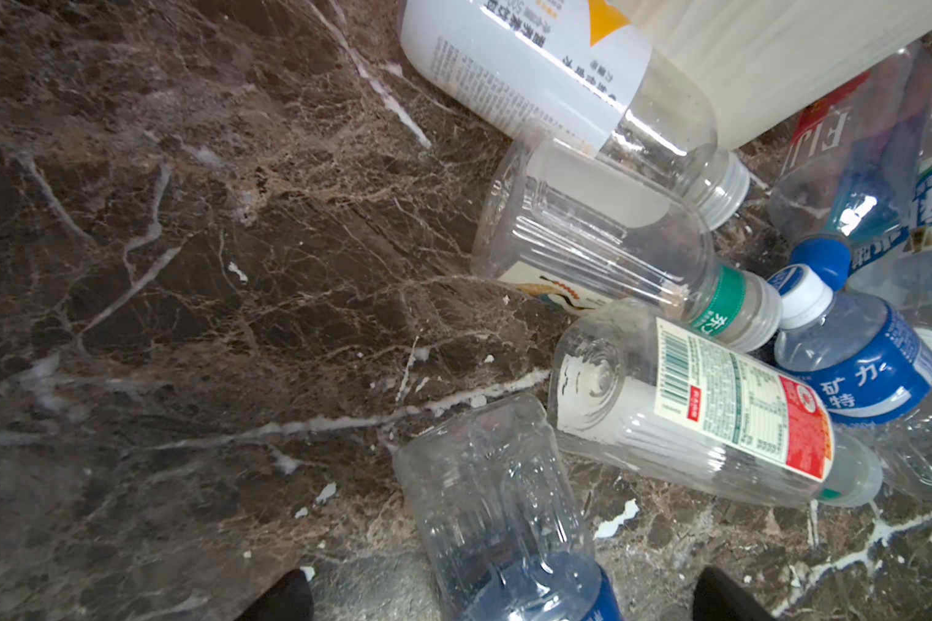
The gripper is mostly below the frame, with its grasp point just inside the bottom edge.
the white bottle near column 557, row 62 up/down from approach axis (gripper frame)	Up 11.2 centimetres
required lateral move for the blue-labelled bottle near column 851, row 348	Right
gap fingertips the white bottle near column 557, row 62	18.6 centimetres
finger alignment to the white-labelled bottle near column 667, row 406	Right 6.4 centimetres, up 0.3 centimetres
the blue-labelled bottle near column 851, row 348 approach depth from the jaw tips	14.0 centimetres
